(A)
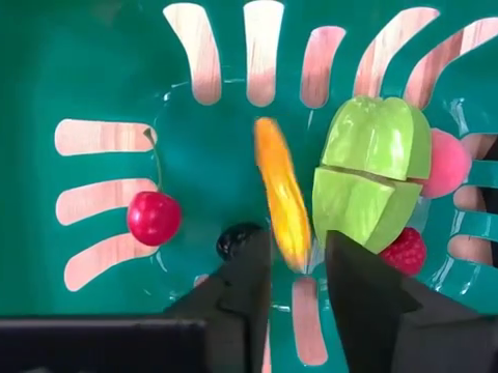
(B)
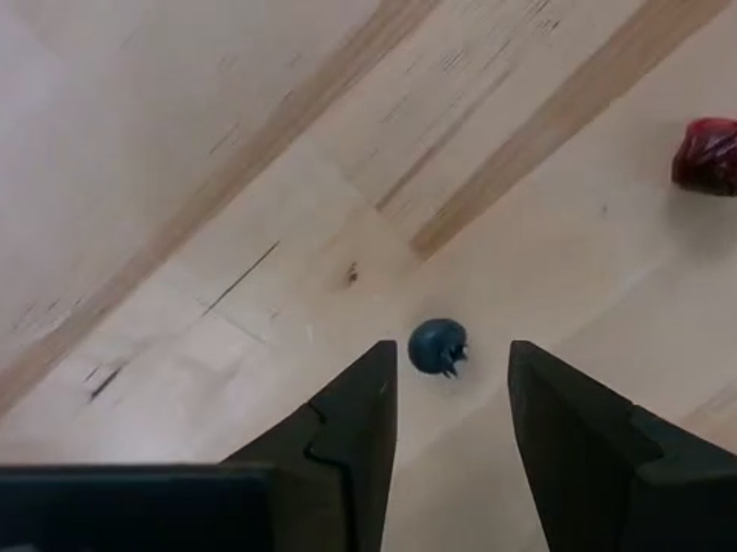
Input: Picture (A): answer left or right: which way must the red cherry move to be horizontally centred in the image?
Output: Right
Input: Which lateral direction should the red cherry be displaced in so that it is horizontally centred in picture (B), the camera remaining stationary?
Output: Left
